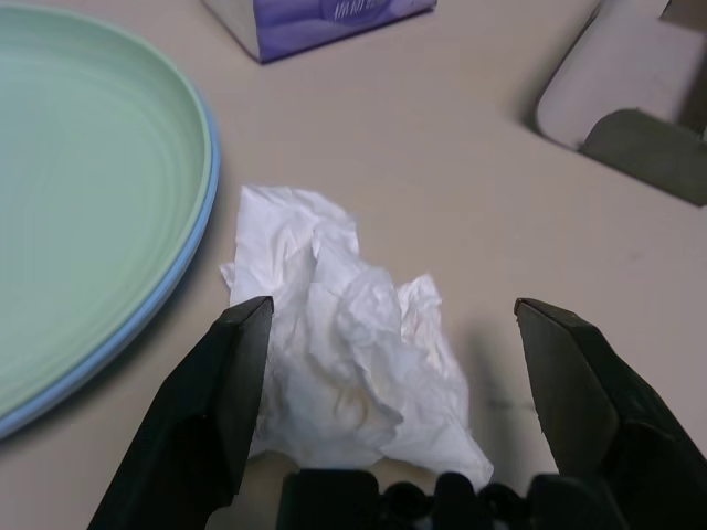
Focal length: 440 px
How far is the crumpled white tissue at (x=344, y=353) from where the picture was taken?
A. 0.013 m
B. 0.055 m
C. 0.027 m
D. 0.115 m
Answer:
D. 0.115 m
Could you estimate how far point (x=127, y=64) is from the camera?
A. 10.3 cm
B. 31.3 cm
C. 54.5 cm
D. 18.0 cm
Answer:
D. 18.0 cm
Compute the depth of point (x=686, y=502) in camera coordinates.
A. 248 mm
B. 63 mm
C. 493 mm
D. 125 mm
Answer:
B. 63 mm
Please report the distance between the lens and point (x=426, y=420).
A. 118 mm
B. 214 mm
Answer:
A. 118 mm
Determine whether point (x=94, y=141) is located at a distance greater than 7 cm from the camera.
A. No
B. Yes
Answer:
B. Yes
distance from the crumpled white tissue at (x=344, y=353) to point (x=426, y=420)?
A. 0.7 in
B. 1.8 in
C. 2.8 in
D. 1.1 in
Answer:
D. 1.1 in
